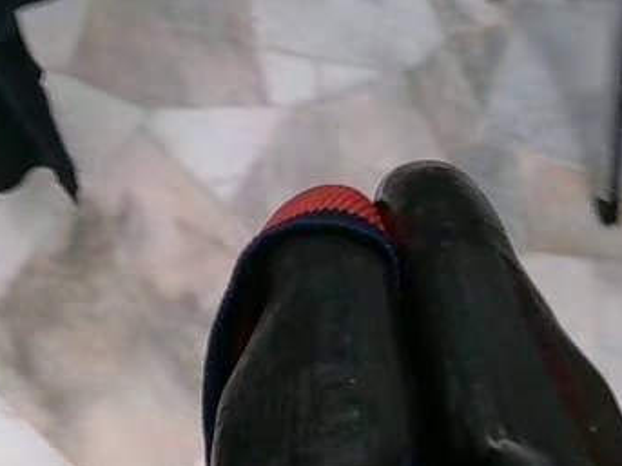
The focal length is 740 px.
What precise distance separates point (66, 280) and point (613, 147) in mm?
638

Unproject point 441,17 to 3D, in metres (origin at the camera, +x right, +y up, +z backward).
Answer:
(0.185, 0.304, -1.059)

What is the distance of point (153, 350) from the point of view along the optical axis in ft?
2.614

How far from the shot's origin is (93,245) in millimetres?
867

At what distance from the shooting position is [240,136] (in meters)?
0.948

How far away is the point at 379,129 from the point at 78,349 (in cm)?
45.9

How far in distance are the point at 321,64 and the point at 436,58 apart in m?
0.156

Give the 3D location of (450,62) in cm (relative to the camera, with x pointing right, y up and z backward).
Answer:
(18.9, 23.0, -101.2)

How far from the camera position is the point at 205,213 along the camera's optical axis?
0.888 metres

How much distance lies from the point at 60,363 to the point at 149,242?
17.5cm

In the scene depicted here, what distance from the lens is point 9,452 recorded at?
2.419 ft

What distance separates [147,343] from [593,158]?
58.5 cm

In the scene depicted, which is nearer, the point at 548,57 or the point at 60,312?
the point at 60,312

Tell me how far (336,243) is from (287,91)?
934mm

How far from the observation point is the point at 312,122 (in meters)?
0.959

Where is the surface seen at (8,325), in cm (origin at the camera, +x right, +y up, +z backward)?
(-34.3, -10.5, -81.4)

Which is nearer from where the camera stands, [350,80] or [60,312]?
[60,312]

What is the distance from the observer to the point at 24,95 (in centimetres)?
65.4

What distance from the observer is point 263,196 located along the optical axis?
35.39 inches

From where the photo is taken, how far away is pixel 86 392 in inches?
30.39
